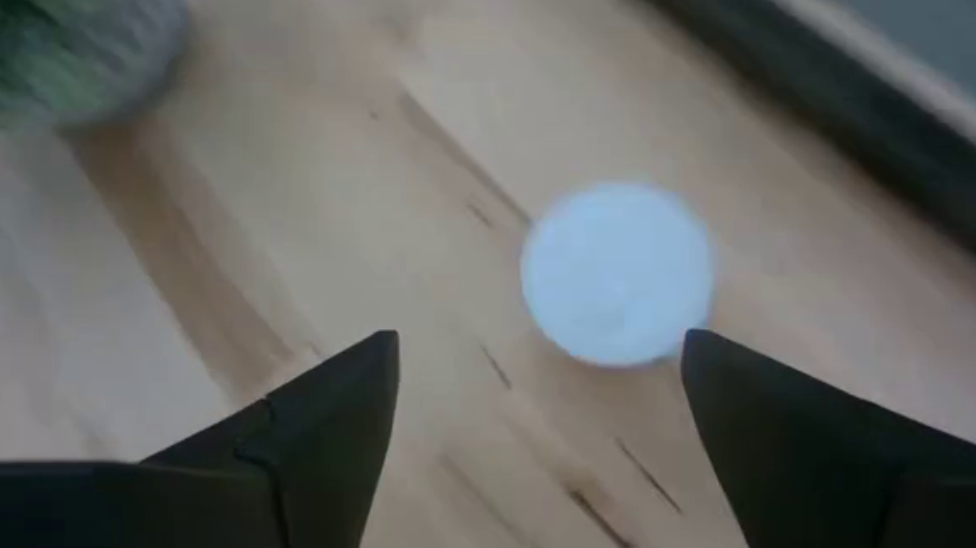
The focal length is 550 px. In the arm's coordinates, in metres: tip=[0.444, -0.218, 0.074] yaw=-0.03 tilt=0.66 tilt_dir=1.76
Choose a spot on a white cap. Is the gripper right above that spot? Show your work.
White cap: pixel (618, 279)
Going straight down, the gripper lands at: (561, 379)
Error right in the image ≈ 0.016 m
Error up in the image ≈ 0.020 m
Image right, in the arm's axes = (cos(yaw), sin(yaw)) = (cos(-0.03), sin(-0.03)) = (1.000, -0.030)
Image up, in the arm's axes = (-sin(yaw), cos(yaw)) = (0.030, 1.000)
Move = error right * image right + error up * image up = 0.016 * (1.000, -0.030) + 0.020 * (0.030, 1.000) = (0.017, 0.020) m
Target = tip + move = (0.444, -0.218) + (0.017, 0.020) = (0.461, -0.198) m
Length of the move = sqrt(0.017^2 + 0.020^2) = 0.026 m
Lined up (within 0.02 m)? 0.026 >= 0.02, so no
